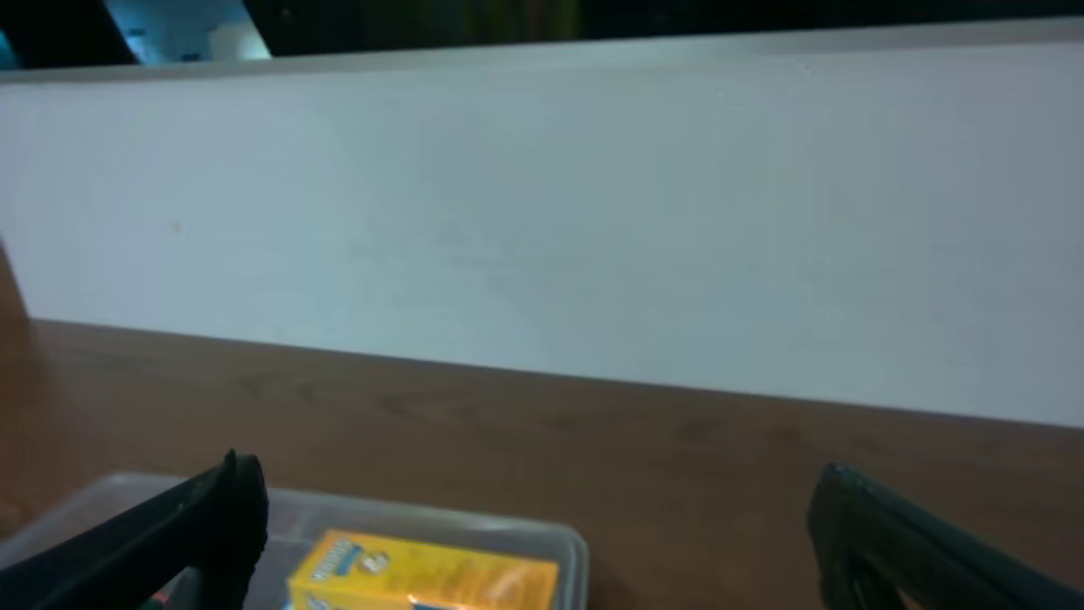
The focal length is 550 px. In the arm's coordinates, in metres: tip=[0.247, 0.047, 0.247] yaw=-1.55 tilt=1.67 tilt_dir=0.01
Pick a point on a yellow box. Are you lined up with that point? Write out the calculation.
Yellow box: pixel (363, 573)
Spot straight below the gripper: below the image
Gap right in the image ≈ -0.106 m
Gap up in the image ≈ 0.151 m
Image right, in the arm's axes = (cos(yaw), sin(yaw)) = (cos(-1.55), sin(-1.55)) = (0.021, -1.000)
Image up, in the arm's axes = (-sin(yaw), cos(yaw)) = (1.000, 0.021)
Move = gap right · image right + gap up · image up = -0.106 · (0.021, -1.000) + 0.151 · (1.000, 0.021) = (0.149, 0.109) m
Goal = tip + move = (0.247, 0.047) + (0.149, 0.109) = (0.396, 0.156) m
Distance to move = √(0.149² + 0.109²) = 0.185 m
Lined up (within 0.02 m)? 0.185 ≥ 0.02, so no
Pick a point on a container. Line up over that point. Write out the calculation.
Container: pixel (307, 514)
Spot straight below the gripper: below the image
Gap right in the image ≈ -0.153 m
Gap up in the image ≈ 0.194 m
Image right, in the arm's axes = (cos(yaw), sin(yaw)) = (cos(-1.55), sin(-1.55)) = (0.021, -1.000)
Image up, in the arm's axes = (-sin(yaw), cos(yaw)) = (1.000, 0.021)
Move = gap right · image right + gap up · image up = -0.153 · (0.021, -1.000) + 0.194 · (1.000, 0.021) = (0.191, 0.157) m
Goal = tip + move = (0.247, 0.047) + (0.191, 0.157) = (0.438, 0.204) m
Distance to move = √(0.191² + 0.157²) = 0.247 m
Lined up already (within 0.02 m)? 0.247 ≥ 0.02, so no
